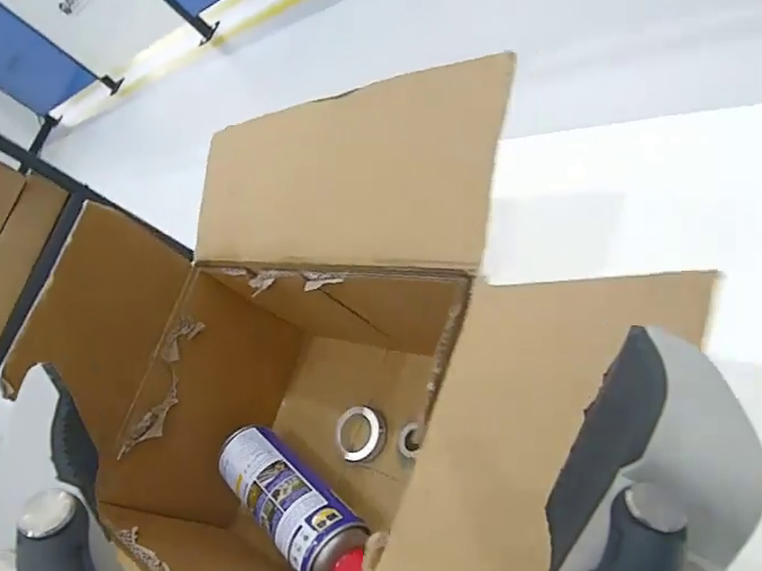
A grasp on the can near (313, 530) requires a jaw opening of about 5.8 cm.
Relative to the camera, the can near (313, 530) sits at a depth of 40.9 cm.
The real-world distance between the box near (333, 288) and the can near (313, 530) is approximately 17.9 cm.
